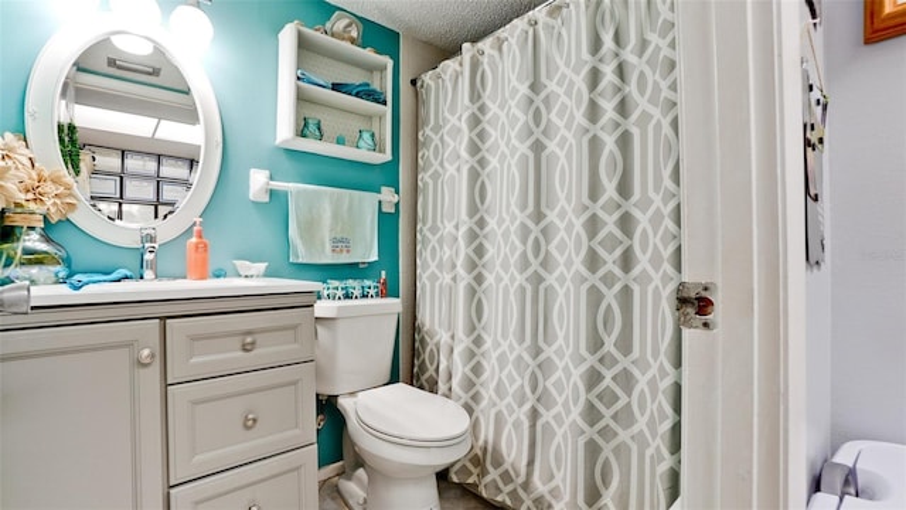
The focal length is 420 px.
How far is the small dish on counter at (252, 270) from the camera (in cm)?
167.1
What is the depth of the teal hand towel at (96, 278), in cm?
131.9
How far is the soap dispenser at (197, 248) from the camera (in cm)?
150.0
